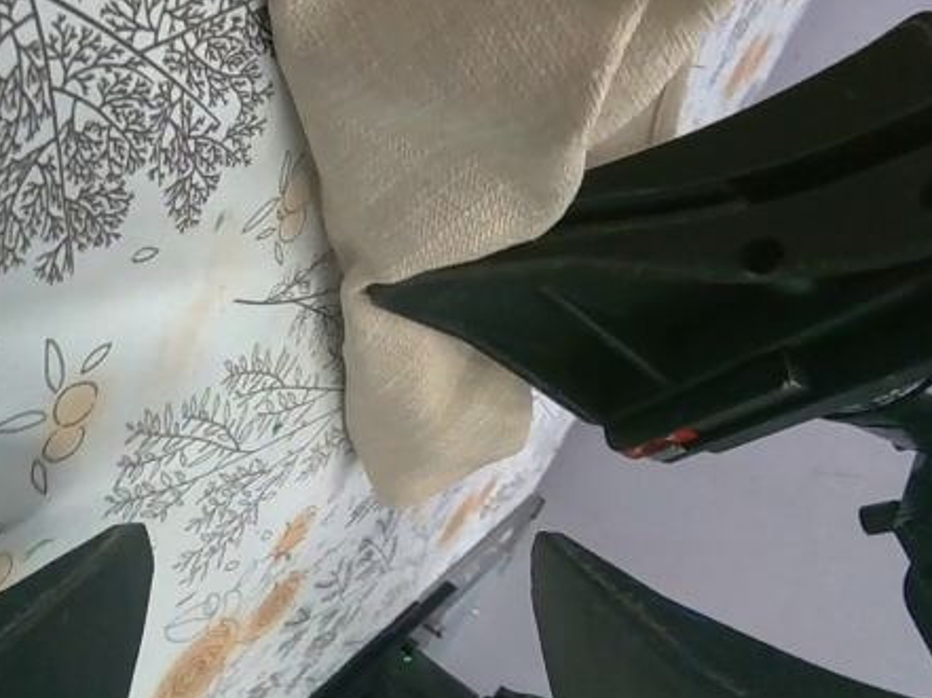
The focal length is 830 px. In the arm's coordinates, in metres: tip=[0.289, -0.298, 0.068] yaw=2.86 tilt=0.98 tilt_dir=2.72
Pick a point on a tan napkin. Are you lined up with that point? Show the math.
Tan napkin: pixel (468, 66)
Where the gripper would land if lowered vertically: (143, 423)
Offset right in the picture: about 0.045 m
Offset up in the picture: about 0.066 m
Picture right, in the arm's axes = (cos(yaw), sin(yaw)) = (cos(2.86), sin(2.86)) = (-0.961, 0.278)
Picture up, in the arm's axes = (-sin(yaw), cos(yaw)) = (-0.278, -0.961)
Move = offset right * picture right + offset up * picture up = 0.045 * (-0.961, 0.278) + 0.066 * (-0.278, -0.961) = (-0.062, -0.051) m
Goal = tip + move = (0.289, -0.298) + (-0.062, -0.051) = (0.227, -0.349) m
Length of the move = sqrt((-0.062)^2 + (-0.051)^2) = 0.080 m
Lined up (within 0.02 m)? 0.080 >= 0.02, so no
